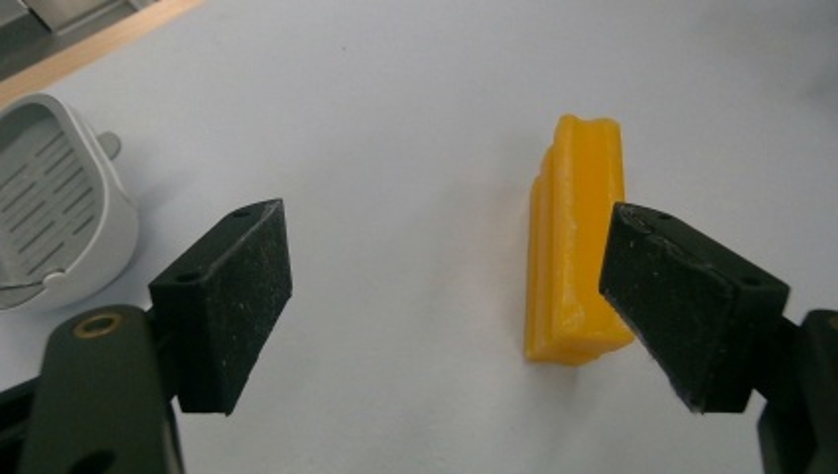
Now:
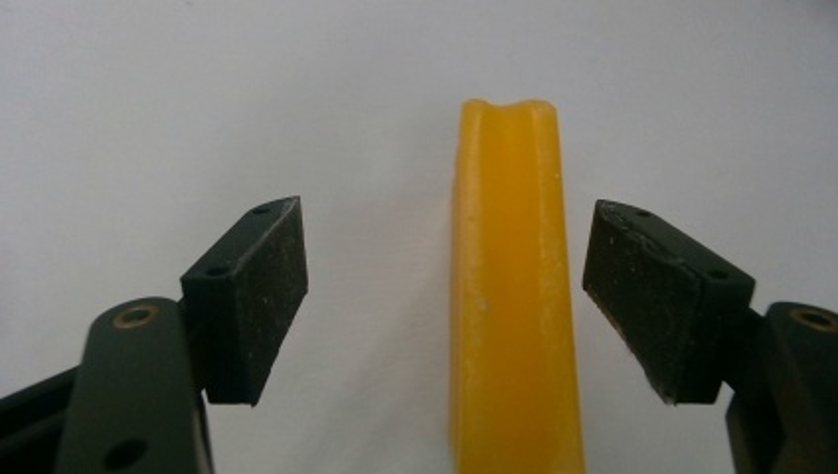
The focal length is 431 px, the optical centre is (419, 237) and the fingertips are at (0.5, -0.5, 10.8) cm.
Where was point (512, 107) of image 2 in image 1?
[593, 123]
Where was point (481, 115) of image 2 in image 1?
[572, 128]
